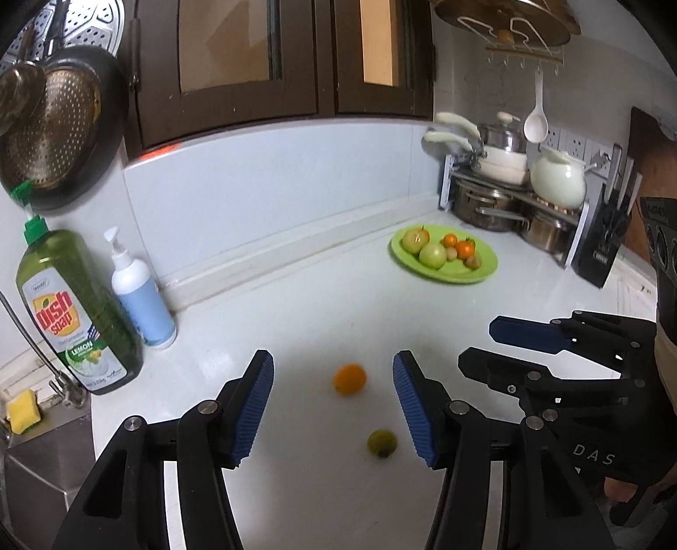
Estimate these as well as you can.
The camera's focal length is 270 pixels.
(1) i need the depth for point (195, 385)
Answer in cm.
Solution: ~28.2 cm
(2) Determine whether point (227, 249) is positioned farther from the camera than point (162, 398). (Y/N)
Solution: Y
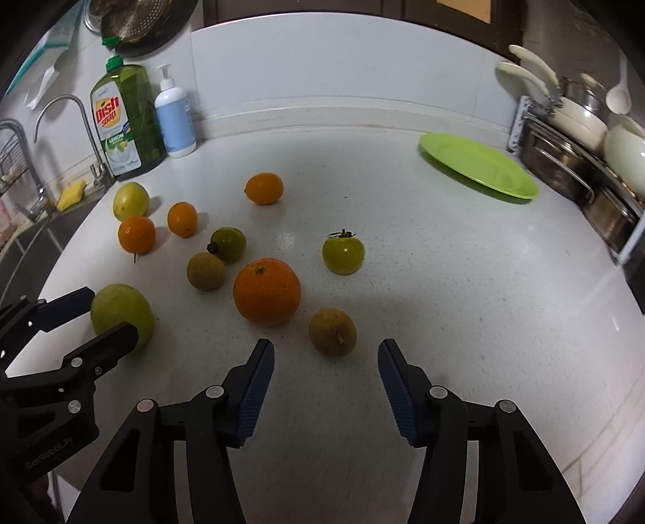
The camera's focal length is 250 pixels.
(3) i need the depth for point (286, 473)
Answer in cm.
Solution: ~9.9 cm
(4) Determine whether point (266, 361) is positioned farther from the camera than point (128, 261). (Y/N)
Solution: N
